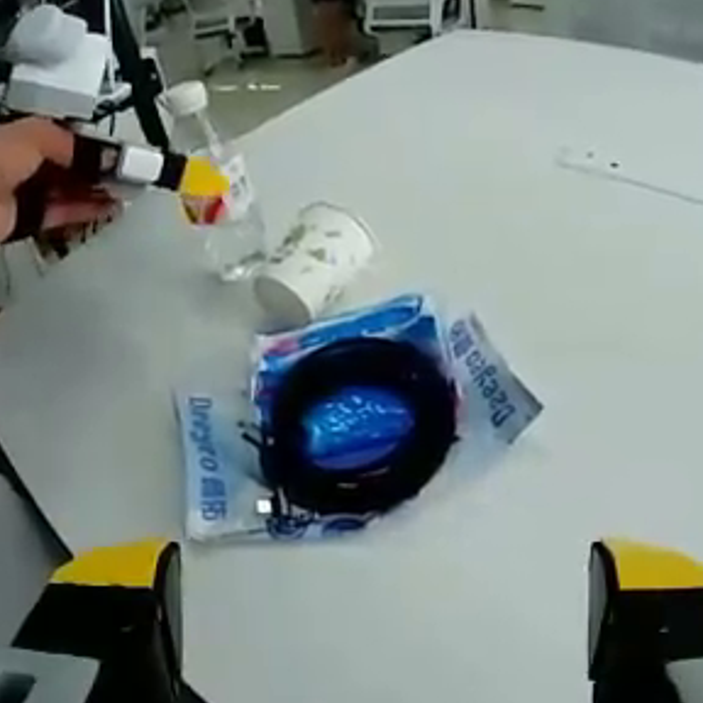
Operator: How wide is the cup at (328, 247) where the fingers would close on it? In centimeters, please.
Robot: 5.5 centimetres.
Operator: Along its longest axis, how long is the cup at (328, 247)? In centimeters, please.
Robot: 9.6 centimetres.
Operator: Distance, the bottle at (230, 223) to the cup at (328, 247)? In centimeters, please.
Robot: 9.8 centimetres.
